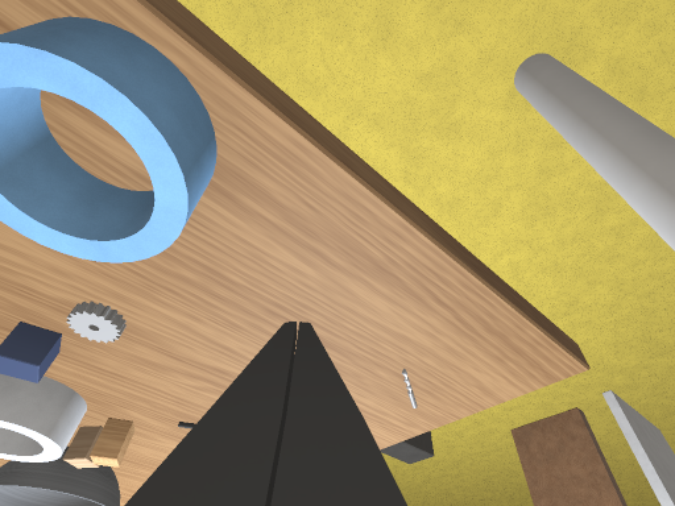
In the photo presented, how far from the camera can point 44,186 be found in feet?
0.64

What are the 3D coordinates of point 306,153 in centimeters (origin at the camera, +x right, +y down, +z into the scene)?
(-1.7, -5.5, 20.7)

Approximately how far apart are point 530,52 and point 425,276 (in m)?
0.80

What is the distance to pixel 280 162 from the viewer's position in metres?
0.21

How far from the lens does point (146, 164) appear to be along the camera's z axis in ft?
0.53

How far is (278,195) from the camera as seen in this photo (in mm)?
226

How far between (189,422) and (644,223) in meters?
1.30

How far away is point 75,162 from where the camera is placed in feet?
0.71

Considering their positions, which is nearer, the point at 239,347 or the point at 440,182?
the point at 239,347

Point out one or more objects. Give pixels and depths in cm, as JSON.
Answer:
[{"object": "block", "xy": [112, 443], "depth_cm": 42.0}, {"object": "bowl", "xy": [57, 480], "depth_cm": 43.9}, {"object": "gear", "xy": [96, 322], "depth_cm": 29.9}, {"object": "cube", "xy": [29, 352], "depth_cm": 30.8}]

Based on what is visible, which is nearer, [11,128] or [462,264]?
[11,128]

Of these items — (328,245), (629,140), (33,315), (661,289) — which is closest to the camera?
(328,245)

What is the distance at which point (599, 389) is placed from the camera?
5.645 feet

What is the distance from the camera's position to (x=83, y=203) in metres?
0.21

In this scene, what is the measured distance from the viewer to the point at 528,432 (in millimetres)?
1944

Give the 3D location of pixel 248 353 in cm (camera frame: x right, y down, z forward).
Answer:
(-8.1, 9.2, 34.0)

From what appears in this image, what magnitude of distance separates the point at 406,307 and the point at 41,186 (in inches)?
9.51

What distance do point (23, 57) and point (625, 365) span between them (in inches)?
80.81
